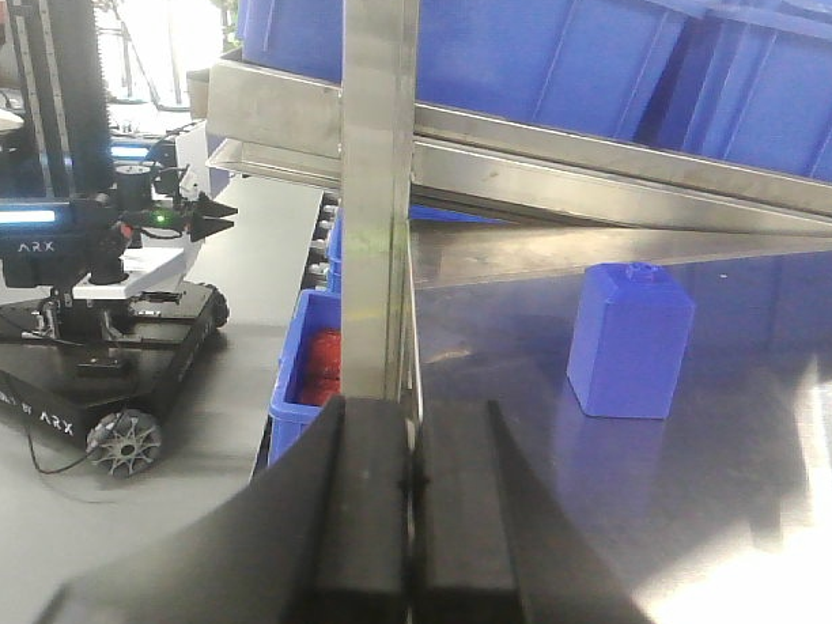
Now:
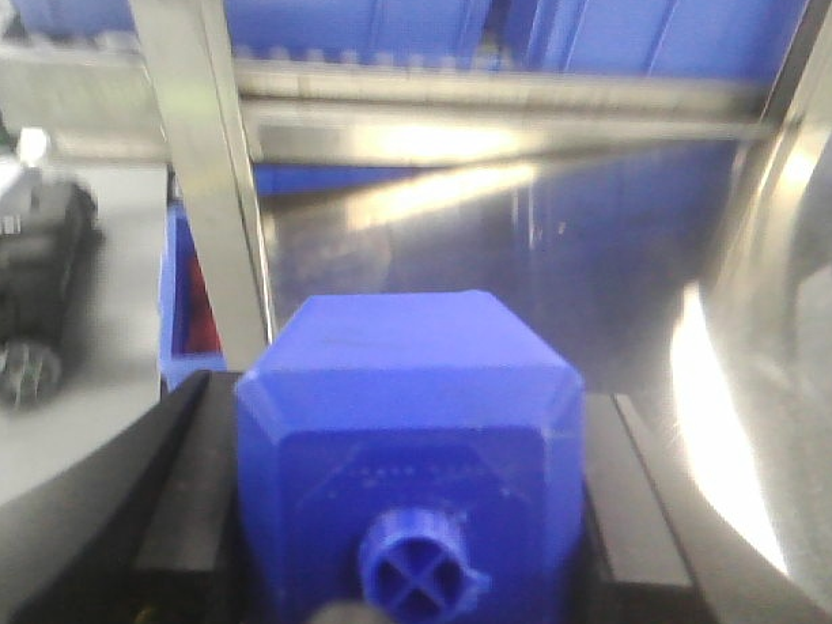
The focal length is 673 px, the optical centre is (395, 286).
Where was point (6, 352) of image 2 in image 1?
[115, 421]
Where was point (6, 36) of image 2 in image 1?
[228, 58]
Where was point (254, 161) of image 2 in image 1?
[414, 187]
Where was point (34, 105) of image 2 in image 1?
[236, 114]
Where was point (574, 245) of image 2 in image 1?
[737, 290]
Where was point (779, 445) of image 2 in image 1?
out of view
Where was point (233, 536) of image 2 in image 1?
on the gripper
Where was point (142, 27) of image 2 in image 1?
[347, 40]
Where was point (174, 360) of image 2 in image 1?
[287, 404]
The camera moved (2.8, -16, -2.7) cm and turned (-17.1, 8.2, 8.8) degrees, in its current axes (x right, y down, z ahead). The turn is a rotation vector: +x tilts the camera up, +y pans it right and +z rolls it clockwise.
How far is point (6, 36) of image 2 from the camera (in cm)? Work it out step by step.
Same point in image 1: (228, 58)
Lens distortion: small
Corrected for the turn = (228, 58) rotated by (17.1, -8.2, -8.8) degrees = (24, -176)
Disparity in y = -176 - 36 = -212 px
Pixels from centre = -176 - 286 = -462 px
Depth = (focal length * move down - pixels from centre * move ahead) / disparity = (673 * (-16) - (-462) * (-2.7)) / (-212) = (-10768 - 1247.4) / (-212) = -12015.4 / (-212) = 56.7 cm
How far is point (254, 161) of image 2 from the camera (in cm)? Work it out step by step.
Same point in image 1: (414, 187)
Lens distortion: small
Corrected for the turn = (414, 187) rotated by (17.1, -8.2, -8.8) degrees = (280, -30)
Disparity in y = -30 - 161 = -191 px
Pixels from centre = -30 - 286 = -316 px
Depth = (focal length * move down - pixels from centre * move ahead) / disparity = (673 * (-16) - (-316) * (-2.7)) / (-191) = (-10768 - 853.2) / (-191) = -11621.2 / (-191) = 60.8 cm
